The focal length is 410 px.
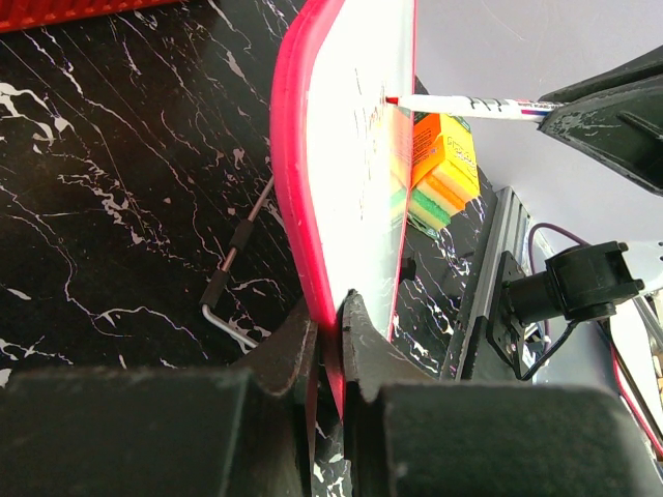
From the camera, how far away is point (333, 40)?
0.104 metres

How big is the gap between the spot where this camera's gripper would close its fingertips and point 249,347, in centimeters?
14.2

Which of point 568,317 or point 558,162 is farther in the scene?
point 558,162

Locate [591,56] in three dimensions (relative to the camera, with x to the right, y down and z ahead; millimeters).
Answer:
(401, -305, 621)

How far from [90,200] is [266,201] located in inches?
5.19

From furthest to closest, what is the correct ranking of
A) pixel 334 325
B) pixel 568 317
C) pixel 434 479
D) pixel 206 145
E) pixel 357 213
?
pixel 568 317, pixel 206 145, pixel 357 213, pixel 334 325, pixel 434 479

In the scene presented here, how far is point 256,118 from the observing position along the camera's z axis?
0.364 metres

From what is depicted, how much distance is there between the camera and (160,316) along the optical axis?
0.239 meters

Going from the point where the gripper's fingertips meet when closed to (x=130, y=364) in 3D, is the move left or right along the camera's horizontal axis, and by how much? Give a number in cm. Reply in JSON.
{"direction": "left", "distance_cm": 10.9}

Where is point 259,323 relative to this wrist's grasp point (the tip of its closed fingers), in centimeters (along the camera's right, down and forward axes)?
(-5.0, 3.1, 13.5)

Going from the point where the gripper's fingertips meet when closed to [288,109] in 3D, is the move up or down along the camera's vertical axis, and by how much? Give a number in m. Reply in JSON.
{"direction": "up", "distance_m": 0.046}

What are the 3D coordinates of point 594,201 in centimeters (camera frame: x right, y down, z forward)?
(49.7, -9.7, 76.1)

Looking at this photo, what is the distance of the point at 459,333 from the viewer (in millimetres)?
464

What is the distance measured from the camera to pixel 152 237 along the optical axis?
25.4cm

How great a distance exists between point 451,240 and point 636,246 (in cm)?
20.8

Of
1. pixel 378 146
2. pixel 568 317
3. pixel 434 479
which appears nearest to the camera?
pixel 434 479

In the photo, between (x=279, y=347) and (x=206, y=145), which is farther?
(x=206, y=145)

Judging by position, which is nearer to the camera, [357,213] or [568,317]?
[357,213]

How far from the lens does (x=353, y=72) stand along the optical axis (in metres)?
0.129

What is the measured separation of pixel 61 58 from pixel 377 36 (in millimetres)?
215

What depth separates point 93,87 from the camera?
265 mm

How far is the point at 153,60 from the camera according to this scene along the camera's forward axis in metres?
0.308

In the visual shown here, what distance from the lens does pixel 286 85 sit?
74 millimetres

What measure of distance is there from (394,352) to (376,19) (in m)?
0.138

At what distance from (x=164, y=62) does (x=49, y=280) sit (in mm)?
196

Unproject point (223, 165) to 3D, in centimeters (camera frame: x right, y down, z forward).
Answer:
(-8.6, -6.8, 31.6)

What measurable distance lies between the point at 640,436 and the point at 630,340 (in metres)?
1.074
